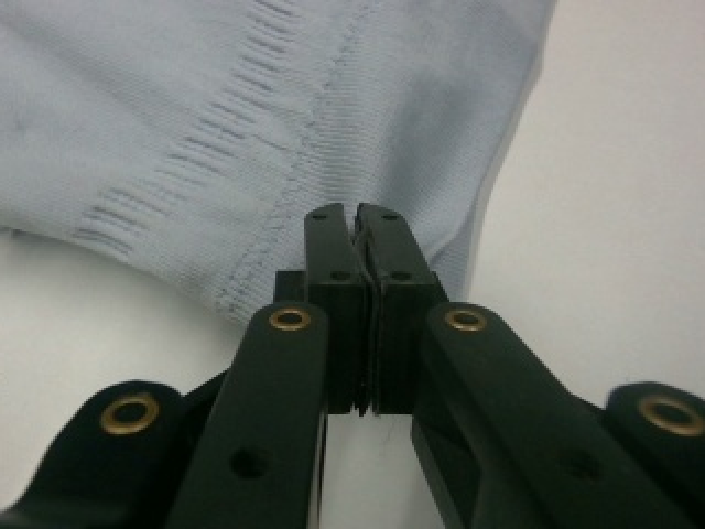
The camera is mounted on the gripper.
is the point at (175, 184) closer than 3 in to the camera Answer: No
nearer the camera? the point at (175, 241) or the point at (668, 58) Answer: The point at (175, 241)
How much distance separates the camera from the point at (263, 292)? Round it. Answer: 5 in
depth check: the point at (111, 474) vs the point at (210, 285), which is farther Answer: The point at (210, 285)
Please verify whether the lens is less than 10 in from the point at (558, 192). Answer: Yes
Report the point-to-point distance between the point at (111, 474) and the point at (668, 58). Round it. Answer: 8 in
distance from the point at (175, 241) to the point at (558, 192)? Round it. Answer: 4 in
